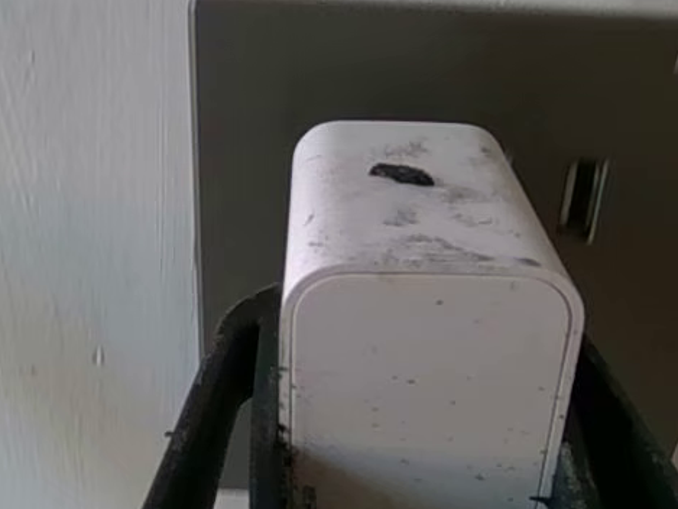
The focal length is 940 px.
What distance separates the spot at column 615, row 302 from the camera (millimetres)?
172

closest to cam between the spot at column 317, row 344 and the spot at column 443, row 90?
spot at column 317, row 344

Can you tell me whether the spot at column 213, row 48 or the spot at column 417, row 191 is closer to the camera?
spot at column 417, row 191

